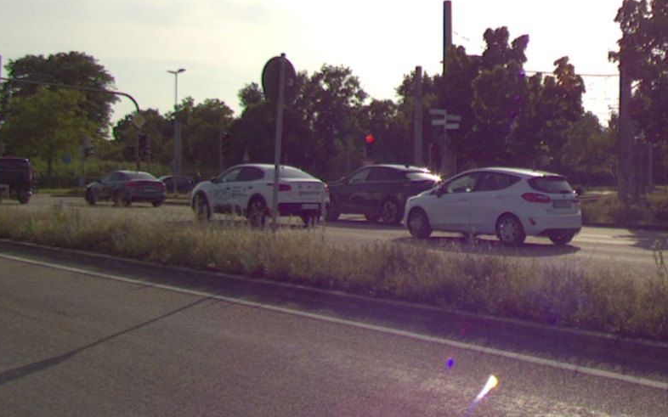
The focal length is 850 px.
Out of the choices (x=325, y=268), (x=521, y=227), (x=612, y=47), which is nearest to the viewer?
(x=325, y=268)

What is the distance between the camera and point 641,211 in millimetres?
25480

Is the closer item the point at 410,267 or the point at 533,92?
the point at 410,267

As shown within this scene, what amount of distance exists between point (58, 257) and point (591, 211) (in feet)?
29.4

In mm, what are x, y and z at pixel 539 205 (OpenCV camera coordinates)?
(3687, -48, 14853)

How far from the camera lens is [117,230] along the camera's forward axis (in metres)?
12.7

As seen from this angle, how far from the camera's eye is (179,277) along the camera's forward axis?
1079cm

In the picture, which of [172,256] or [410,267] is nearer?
[410,267]

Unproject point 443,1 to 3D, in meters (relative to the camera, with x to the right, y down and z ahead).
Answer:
(5.66, -10.41, 43.10)

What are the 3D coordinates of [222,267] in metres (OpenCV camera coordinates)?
(-1.24, 0.65, 10.37)

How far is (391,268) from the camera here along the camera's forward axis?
8815mm

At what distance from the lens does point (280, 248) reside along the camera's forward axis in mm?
10324

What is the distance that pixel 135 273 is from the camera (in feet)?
37.4

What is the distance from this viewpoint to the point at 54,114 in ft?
248

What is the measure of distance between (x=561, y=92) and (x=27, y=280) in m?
20.3

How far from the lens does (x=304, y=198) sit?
21.0 metres

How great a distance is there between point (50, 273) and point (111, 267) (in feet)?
2.35

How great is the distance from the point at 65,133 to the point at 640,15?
59881 millimetres

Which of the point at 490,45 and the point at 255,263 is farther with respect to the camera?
the point at 490,45

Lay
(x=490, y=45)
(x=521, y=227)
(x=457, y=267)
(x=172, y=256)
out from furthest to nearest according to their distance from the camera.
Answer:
(x=490, y=45) > (x=521, y=227) > (x=172, y=256) > (x=457, y=267)

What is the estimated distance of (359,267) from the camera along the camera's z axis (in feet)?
29.2

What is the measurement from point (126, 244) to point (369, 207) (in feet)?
38.8

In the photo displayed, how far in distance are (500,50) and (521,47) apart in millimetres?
1059
